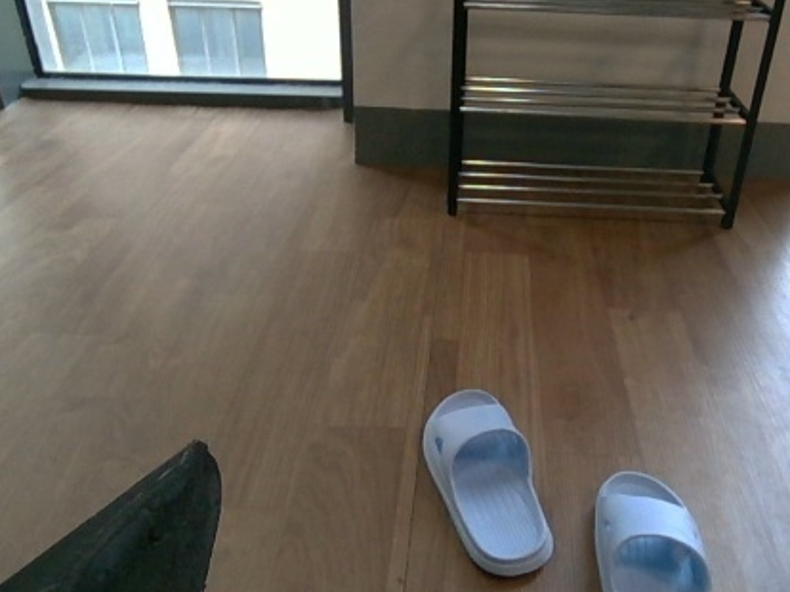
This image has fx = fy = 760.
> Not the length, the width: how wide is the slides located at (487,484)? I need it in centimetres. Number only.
10.0
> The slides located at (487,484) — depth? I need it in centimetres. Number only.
76.1
